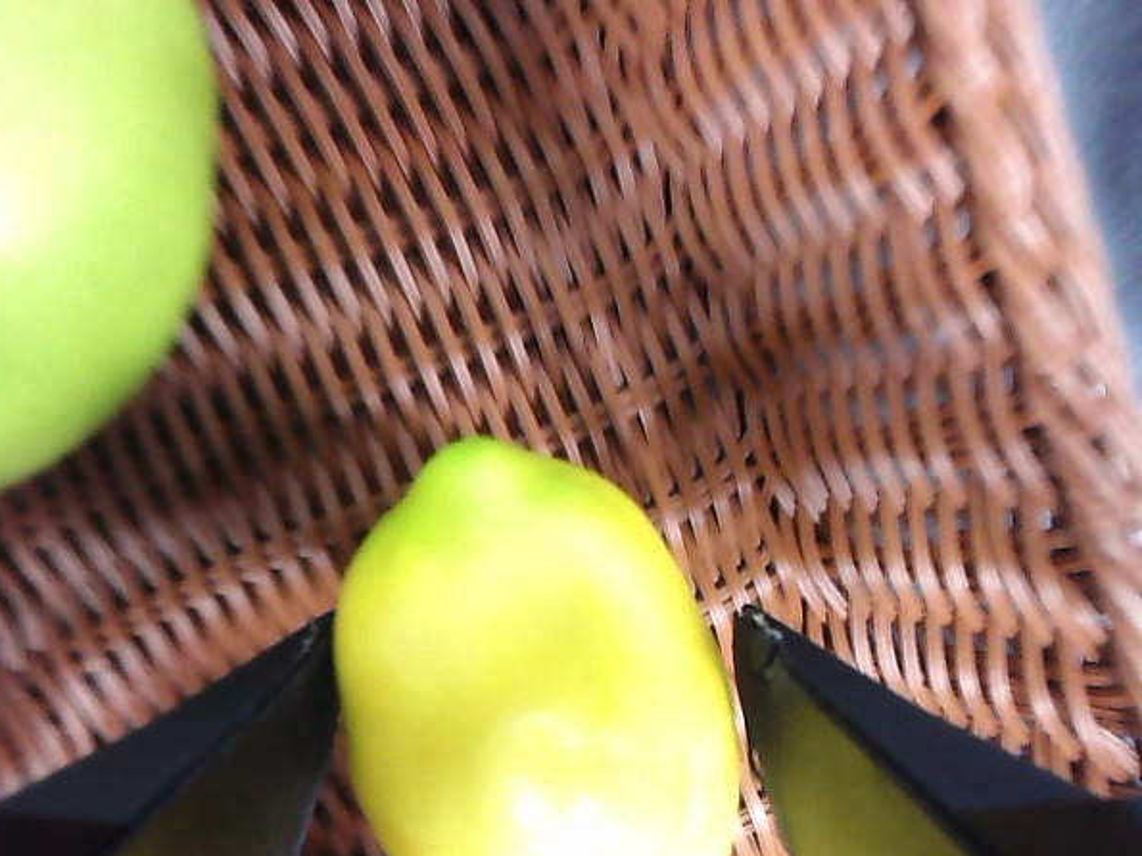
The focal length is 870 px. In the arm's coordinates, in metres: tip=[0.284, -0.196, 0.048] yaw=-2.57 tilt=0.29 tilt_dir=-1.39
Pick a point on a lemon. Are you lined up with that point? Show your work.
Lemon: pixel (528, 693)
Where the gripper would land: (541, 637)
Offset right in the picture ~ -0.004 m
Offset up in the picture ~ 0.000 m
Picture right, in the arm's axes = (cos(yaw), sin(yaw)) = (cos(-2.57), sin(-2.57)) = (-0.841, -0.541)
Picture up, in the arm's axes = (-sin(yaw), cos(yaw)) = (0.541, -0.841)
Move = offset right * picture right + offset up * picture up = -0.004 * (-0.841, -0.541) + 0.000 * (0.541, -0.841) = (0.003, 0.002) m
Goal = tip + move = (0.284, -0.196) + (0.003, 0.002) = (0.287, -0.194) m
Distance to move = sqrt(0.003**2 + 0.002**2) = 0.004 m
Lined up (within 0.02 m)? 0.004 < 0.02, so yes
